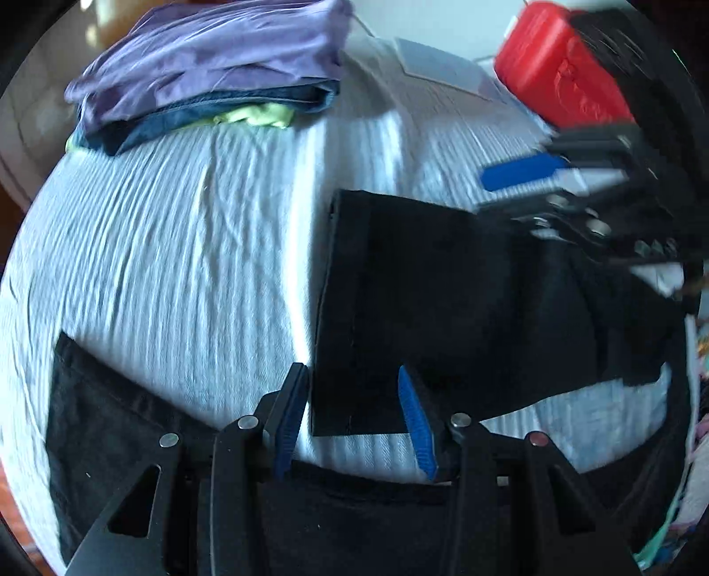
Please tell me the depth of the striped desk located at (177,248) as seen from the camera.
1. 0.137 metres
2. 0.262 metres
3. 0.072 metres
4. 0.038 metres
Answer: 1.
How far from the point at (479,454) is the point at (375,398)?
1. 0.073 metres
2. 0.051 metres
Answer: 1.
Please determine whether the point at (190,372) is closer to the camera than the point at (479,454).
1. Yes
2. No
Answer: 2.
In this image, is the point at (512,300) over 0.2 metres away from the camera?
1. No
2. Yes
Answer: 1.
How far does the point at (350,535) lie from the point of view of this shot?
1. 0.178 metres
2. 0.104 metres
Answer: 2.
So how far away from us is the point at (324,114) in this picture?
1. 0.197 metres
2. 0.131 metres
Answer: 1.
